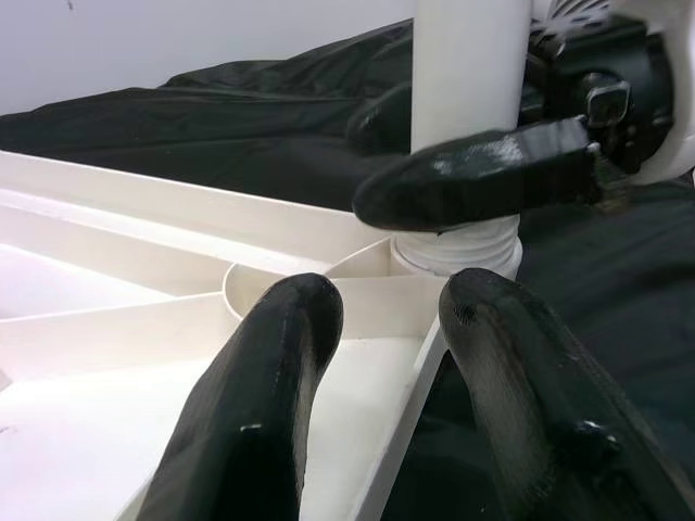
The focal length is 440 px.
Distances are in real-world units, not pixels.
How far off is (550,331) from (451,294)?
2.8 centimetres

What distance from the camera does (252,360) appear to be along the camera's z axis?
0.065m

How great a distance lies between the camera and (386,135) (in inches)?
7.40

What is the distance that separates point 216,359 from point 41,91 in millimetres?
548

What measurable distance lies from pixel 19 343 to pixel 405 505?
163mm

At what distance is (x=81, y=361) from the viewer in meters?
0.181

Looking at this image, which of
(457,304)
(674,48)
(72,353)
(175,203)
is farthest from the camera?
(175,203)

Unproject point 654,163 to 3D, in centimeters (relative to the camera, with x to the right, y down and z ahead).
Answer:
(10.0, -3.2, 14.6)

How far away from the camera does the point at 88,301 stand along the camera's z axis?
220 millimetres

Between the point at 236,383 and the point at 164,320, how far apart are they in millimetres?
137

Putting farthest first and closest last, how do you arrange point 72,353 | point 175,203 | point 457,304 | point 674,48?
point 175,203 > point 72,353 > point 674,48 > point 457,304

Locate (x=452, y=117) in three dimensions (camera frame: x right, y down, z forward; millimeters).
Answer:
(32, -46, 143)

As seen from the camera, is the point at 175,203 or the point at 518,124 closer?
the point at 518,124

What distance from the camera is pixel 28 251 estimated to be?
26.0cm

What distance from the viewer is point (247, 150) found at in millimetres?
382

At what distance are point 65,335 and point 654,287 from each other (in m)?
0.268

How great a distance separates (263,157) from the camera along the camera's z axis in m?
0.368

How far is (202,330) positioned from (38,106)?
44.8 centimetres

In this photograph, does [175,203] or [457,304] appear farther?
[175,203]

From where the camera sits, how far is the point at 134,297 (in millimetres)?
218

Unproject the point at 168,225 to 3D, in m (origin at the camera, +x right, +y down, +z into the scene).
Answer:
(-0.110, -0.020, 0.265)

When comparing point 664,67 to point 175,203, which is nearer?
point 664,67

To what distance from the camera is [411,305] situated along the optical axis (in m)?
0.179
